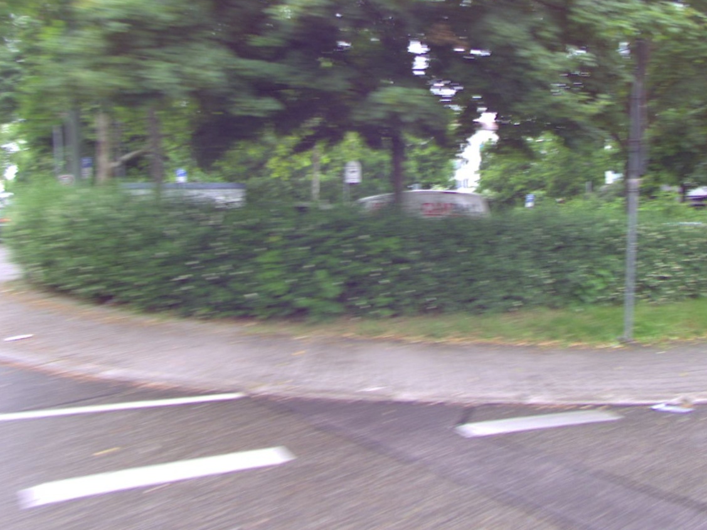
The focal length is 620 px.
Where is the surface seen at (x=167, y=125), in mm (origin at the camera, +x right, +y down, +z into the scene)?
(-4140, -3001, 13629)

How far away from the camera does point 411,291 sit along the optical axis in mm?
8569

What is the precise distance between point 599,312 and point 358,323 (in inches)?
145

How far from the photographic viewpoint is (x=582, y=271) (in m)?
9.53

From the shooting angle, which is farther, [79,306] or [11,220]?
[11,220]

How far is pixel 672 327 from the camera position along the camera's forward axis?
8.90m

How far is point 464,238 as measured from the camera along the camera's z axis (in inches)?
347

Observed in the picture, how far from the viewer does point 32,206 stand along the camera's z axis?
950cm

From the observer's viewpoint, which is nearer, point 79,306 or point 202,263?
point 202,263

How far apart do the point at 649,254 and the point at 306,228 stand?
5.96 metres

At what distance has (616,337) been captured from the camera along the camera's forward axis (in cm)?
820

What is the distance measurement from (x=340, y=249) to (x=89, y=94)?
3.54 meters

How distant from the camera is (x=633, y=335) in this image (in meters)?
8.21

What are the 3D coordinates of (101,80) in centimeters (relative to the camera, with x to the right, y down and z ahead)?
(-237, -167, 570)

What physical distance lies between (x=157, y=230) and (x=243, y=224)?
1193 mm

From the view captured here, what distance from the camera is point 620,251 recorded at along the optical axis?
10.0 m

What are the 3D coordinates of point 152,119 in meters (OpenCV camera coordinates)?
(-3.73, -2.59, 11.32)

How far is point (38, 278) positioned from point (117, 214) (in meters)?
2.72

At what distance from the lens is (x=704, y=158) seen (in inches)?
561

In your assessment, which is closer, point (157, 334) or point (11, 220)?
point (157, 334)

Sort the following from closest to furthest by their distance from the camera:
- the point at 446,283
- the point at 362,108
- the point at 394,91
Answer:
1. the point at 394,91
2. the point at 362,108
3. the point at 446,283

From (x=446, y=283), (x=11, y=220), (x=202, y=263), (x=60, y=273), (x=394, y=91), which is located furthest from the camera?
(x=11, y=220)

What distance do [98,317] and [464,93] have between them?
547 cm
